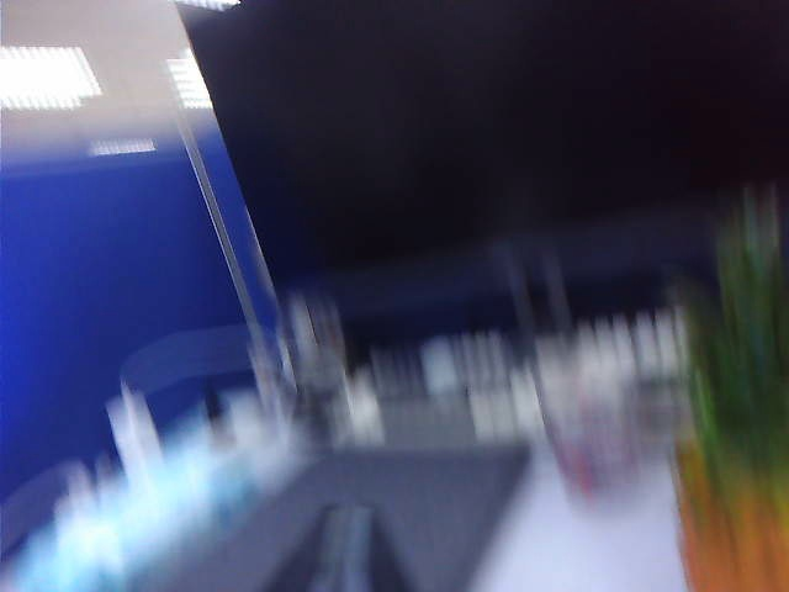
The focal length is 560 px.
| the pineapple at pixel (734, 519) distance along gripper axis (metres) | 0.12 |
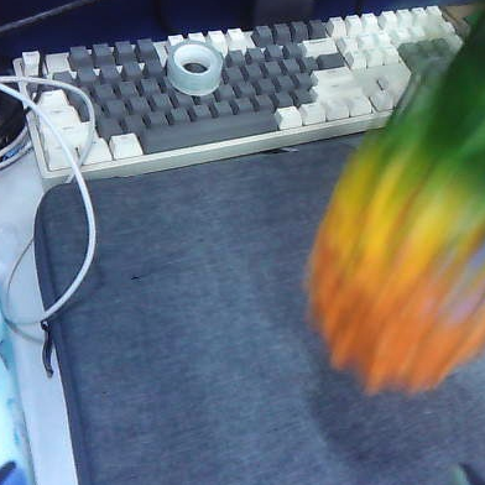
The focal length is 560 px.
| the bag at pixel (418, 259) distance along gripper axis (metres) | 0.13 |
